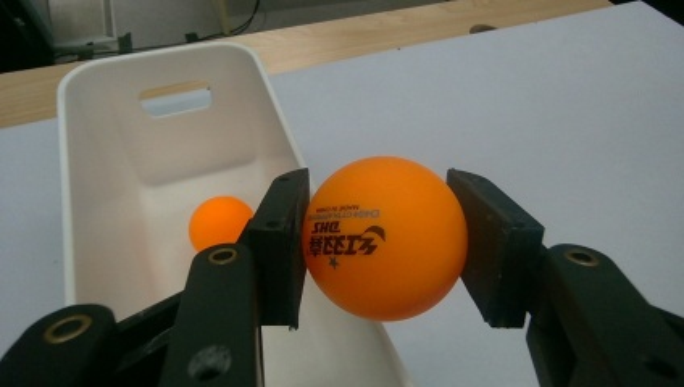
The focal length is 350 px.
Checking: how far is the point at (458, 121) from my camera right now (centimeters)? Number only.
32.3

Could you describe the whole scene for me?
Two black gripper fingers hold an orange ball with dark printing on it, in front of a pale, smooth surface. To the left is a white plastic container with a handle slot and another orange ball inside. A strip of light wood and a few dark objects can be seen along the top.

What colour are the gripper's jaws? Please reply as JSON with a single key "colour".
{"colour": "black"}

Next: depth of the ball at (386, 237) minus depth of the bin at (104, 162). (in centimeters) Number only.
-11.9

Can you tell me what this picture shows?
A black gripper is holding a printed orange ball, with a white container holding another orange ball just behind it.

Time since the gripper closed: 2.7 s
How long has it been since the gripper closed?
2.7 seconds

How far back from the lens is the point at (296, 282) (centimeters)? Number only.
8.2

